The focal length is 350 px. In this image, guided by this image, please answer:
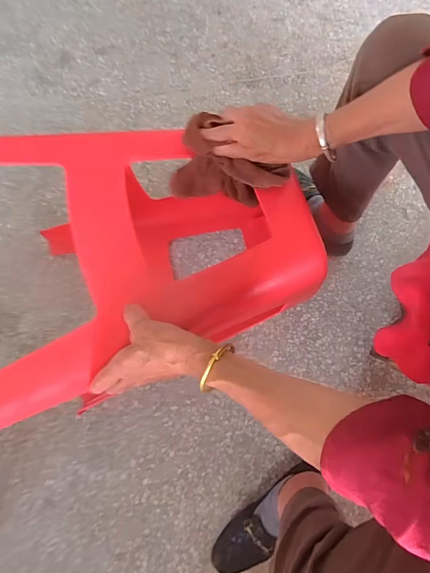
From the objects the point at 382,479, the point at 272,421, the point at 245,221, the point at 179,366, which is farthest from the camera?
the point at 245,221

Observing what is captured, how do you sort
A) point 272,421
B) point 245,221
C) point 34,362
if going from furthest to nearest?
point 245,221 > point 34,362 > point 272,421

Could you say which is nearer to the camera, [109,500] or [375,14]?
[109,500]

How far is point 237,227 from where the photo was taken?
78.6cm

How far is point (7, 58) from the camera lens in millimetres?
974

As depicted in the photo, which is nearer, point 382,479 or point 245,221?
point 382,479

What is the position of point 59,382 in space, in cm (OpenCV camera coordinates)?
(-16.0, 10.0, 43.7)

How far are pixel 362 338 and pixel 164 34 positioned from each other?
942 mm

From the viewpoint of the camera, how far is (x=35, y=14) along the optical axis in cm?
97.7

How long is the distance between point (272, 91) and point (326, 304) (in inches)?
22.18

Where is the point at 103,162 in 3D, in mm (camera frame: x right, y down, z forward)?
(-139, -168, 484)

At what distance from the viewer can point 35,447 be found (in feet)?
2.546

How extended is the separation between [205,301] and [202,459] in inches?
16.15

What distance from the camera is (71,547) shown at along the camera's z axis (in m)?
0.735

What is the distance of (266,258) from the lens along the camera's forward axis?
1.538 feet

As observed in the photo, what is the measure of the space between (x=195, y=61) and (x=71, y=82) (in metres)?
0.320

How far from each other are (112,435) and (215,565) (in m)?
0.291

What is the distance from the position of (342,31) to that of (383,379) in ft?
2.960

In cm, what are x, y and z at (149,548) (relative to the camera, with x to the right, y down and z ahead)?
(-10.0, 46.1, 71.5)

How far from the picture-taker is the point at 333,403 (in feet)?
0.956

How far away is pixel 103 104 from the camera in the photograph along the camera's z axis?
0.897 m

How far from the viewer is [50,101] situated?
0.930 m

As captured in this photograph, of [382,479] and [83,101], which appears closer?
[382,479]
